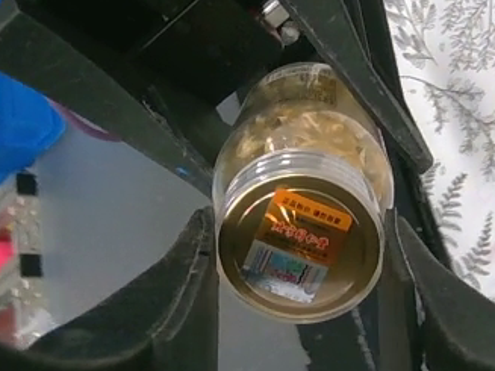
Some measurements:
**The gripper tips — how far from the jar seen at <305, 180>, in m?**
0.02m.

